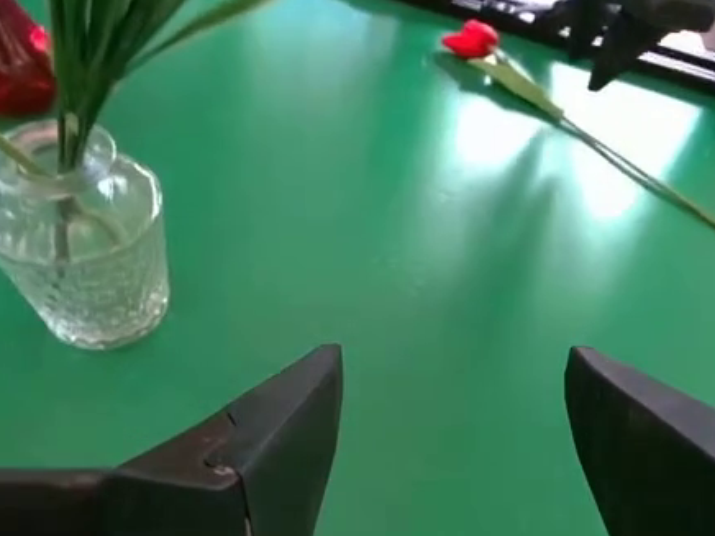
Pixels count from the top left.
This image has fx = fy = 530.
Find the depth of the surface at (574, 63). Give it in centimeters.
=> ~55.3 centimeters
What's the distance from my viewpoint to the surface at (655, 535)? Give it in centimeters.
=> ~6.7 centimeters
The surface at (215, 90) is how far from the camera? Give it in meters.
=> ~0.434 meters
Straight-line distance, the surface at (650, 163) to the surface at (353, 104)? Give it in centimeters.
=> ~26.1 centimeters
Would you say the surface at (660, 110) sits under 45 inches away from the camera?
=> Yes
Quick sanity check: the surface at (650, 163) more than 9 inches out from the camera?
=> Yes
